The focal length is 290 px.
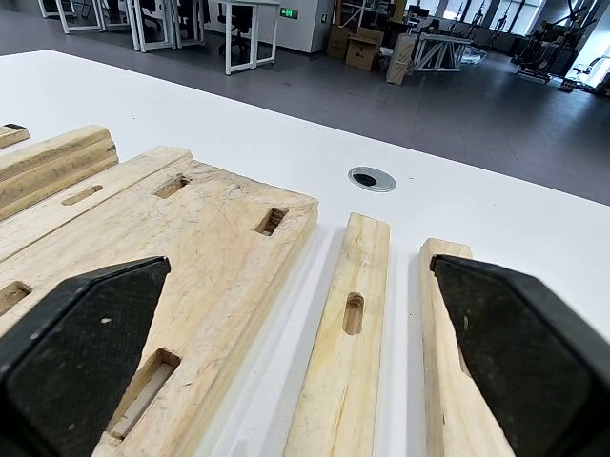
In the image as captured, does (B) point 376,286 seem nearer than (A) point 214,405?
No

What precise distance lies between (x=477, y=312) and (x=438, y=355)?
107 mm

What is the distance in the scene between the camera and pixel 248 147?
1.224 feet

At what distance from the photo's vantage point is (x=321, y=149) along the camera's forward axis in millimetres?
398

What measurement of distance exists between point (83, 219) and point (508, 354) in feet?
0.77

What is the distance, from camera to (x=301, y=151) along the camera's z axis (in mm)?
384

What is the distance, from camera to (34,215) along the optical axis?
19.1 cm

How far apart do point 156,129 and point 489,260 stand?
40.7 cm

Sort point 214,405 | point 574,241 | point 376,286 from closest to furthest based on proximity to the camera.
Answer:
point 214,405, point 376,286, point 574,241

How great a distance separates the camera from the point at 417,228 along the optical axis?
29.4 cm

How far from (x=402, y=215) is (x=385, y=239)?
0.09m

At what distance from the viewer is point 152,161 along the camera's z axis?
264 millimetres

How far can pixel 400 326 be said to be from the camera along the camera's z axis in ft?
0.66

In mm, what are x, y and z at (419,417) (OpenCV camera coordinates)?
(64, 94, 159)

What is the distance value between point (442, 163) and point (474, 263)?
40.1cm

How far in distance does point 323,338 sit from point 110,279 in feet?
0.38

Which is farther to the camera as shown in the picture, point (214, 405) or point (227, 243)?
point (227, 243)

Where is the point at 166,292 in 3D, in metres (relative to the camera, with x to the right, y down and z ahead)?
(-0.076, 0.026, 0.161)

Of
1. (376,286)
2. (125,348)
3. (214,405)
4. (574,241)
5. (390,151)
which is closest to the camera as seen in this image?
(125,348)

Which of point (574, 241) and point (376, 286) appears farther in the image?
point (574, 241)

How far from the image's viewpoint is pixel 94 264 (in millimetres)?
167

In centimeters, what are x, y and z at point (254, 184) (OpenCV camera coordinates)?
(-4.3, -5.5, 26.0)

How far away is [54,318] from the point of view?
5.5 centimetres
